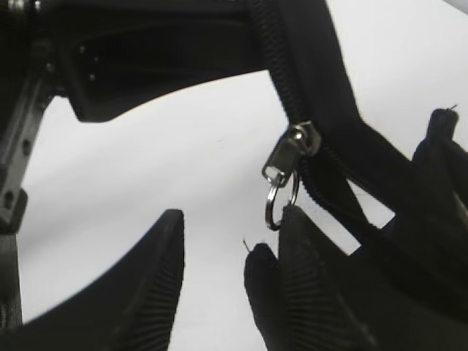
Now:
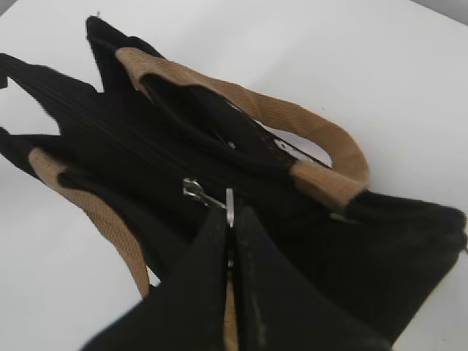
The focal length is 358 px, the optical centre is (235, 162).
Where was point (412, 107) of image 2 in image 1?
out of view
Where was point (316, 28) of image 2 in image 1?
out of view
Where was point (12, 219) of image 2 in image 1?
[115, 256]
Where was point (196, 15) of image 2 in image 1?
[393, 88]
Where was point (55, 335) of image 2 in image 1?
out of view
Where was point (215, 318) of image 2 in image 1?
on the gripper
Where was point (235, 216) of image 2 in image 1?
on the gripper
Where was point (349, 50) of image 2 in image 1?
out of view
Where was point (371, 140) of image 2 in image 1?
out of view
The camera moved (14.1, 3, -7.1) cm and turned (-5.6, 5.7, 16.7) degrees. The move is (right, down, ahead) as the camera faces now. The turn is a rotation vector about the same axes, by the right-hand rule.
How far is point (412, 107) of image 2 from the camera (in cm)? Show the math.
Match in image 1: out of view, so can't triangulate
Estimated depth ~ 31.6 cm
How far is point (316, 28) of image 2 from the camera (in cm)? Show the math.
Match in image 1: out of view, so can't triangulate
Estimated depth ~ 37.6 cm
